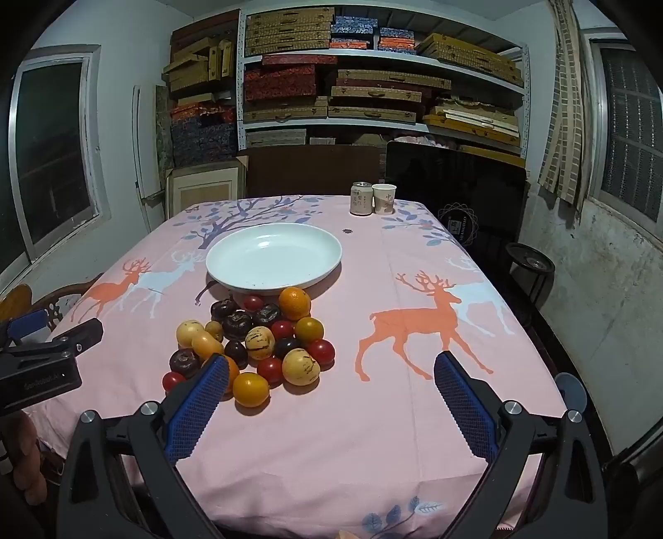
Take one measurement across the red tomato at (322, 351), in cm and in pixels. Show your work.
Actual size ≈ 3.3 cm
Edge pixels: (312, 341), (332, 361)
Size in the image = √((332 - 312)² + (361 - 341)²) = 28 px
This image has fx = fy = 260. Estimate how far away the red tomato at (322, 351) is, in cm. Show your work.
Distance = focal length · actual size / size in the image = 260 · 3.3 / 28 = 30.6 cm
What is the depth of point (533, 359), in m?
0.271
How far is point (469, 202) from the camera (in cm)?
138.8
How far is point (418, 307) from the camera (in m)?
0.386
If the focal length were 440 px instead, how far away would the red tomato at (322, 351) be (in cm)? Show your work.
Distance = focal length · actual size / size in the image = 440 · 3.3 / 28 = 51.9 cm
